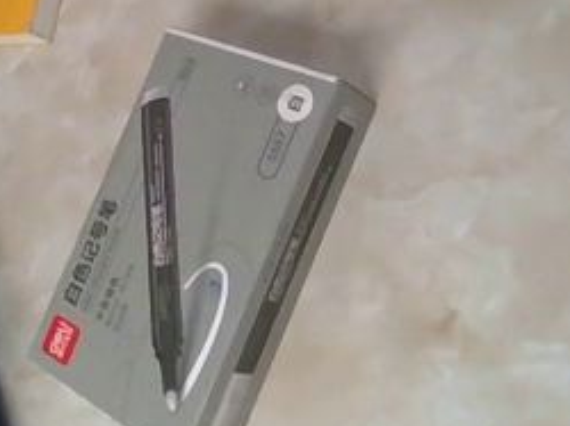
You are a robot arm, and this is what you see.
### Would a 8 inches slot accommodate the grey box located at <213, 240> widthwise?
yes

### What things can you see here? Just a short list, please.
A marker box, a marbled surface, a yellow-orange object at the corner

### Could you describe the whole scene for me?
A carton with a picture of a dark pen drawing a white curve lies tilted on a pale, marbled surface. It has Chinese lettering and a brand logo on its front. Part of something yellow-orange shows in the upper left corner.

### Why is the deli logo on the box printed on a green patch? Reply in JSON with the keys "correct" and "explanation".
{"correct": false, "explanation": "The deli logo is on a red patch, not a green one."}

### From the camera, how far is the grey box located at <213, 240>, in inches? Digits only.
12.9

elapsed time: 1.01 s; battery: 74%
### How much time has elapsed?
1.01 s

